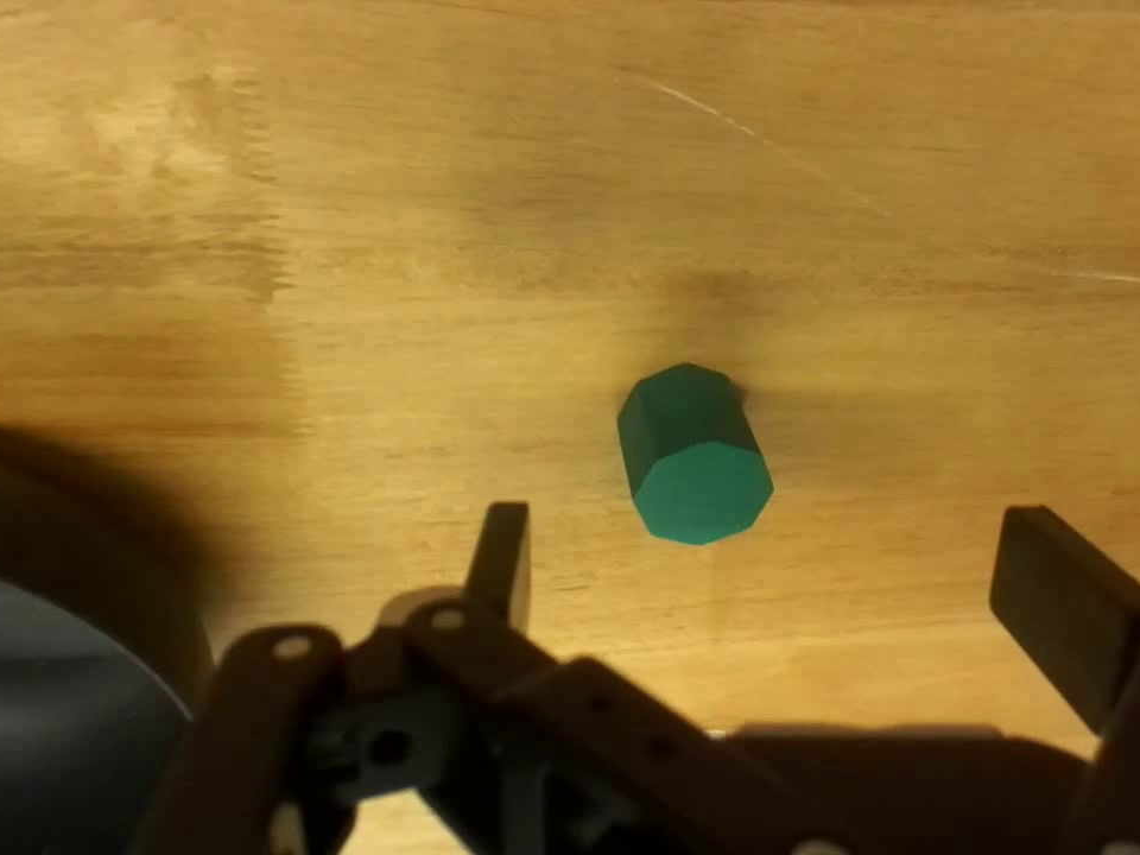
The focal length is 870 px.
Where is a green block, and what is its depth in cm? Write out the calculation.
Position in the image: (695, 467)
Edge pixels: (658, 373), (720, 539)
Size in pixels = √((720 − 658)² + (539 − 373)²) = 177 px
Actual size ≈ 5.1 cm
Depth = focal length × actual size / size in pixels = 870 × 5.1 / 177 = 25.1 cm
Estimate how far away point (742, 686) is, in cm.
35.8
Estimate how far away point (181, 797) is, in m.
0.084
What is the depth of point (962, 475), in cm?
30.2
